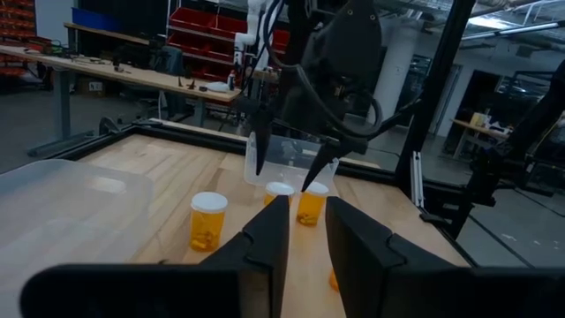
Please report the distance between the fingertips and the round white cap at 322,189. (in mm) Answer: 380
